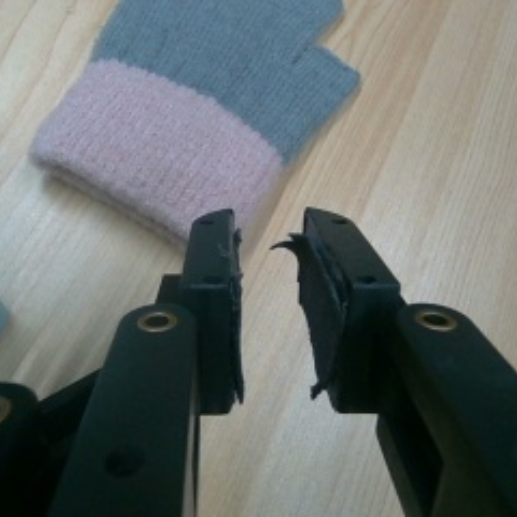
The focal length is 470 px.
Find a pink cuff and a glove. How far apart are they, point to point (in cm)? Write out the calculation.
Pink cuff: pixel (141, 138), depth ~ 16.4 cm
Glove: pixel (210, 89), depth ~ 18.1 cm
Gap across the image ~ 3.3 cm
Depth gap = 18.1 - 16.4 = 1.7 cm
Total distance = sqrt(gap across the image**2 + depth gap**2) = sqrt(3.3**2 + 1.7**2) = 3.7 cm
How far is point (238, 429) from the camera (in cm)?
15.2
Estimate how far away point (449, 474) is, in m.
0.057
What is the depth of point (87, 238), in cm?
16.7
